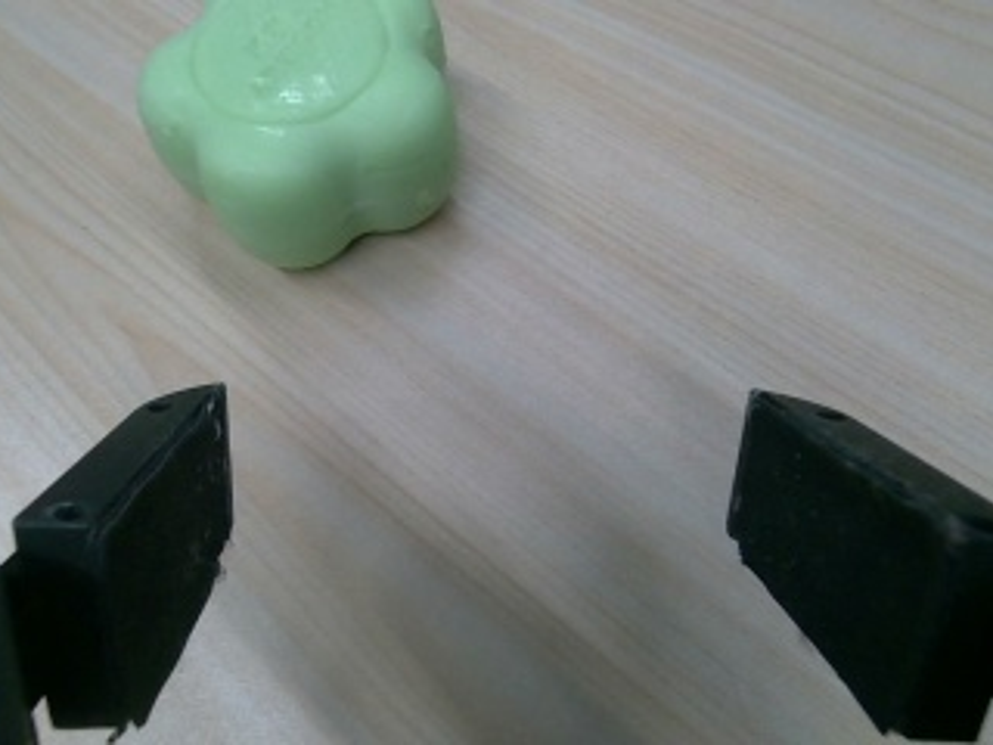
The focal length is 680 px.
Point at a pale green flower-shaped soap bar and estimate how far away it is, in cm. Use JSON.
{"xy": [293, 97], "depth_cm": 12.4}
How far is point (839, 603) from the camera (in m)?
0.075
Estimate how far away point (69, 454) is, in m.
0.140
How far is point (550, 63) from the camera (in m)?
0.168
